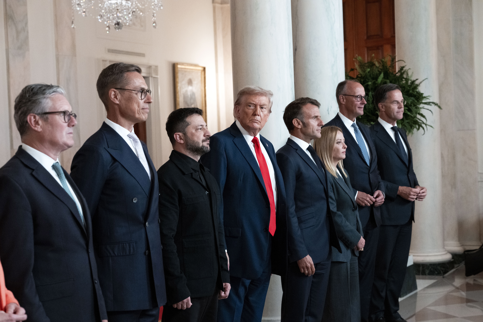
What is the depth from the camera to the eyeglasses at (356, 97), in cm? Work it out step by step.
Opposite edges: (340, 95), (368, 96)
Actual span across the line of sight ≈ 20.3 cm
Span in pixels = √((368 - 340)² + (96 - 95)²) = 28 px
Focal length ≈ 940 px
Depth = focal length × actual span / span in pixels = 940 × 20.3 / 28 = 681.5 cm
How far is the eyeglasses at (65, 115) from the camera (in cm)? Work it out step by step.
Opposite edges: (41, 113), (76, 116)
Actual span across the line of sight ≈ 13.8 cm
Span in pixels = √((76 - 41)² + (116 - 113)²) = 35 px
Depth = focal length × actual span / span in pixels = 940 × 13.8 / 35 = 370.6 cm
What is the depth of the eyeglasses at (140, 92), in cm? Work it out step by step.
Opposite edges: (114, 88), (151, 90)
Actual span across the line of sight ≈ 16.0 cm
Span in pixels = √((151 - 114)² + (90 - 88)²) = 37 px
Depth = focal length × actual span / span in pixels = 940 × 16.0 / 37 = 406.5 cm
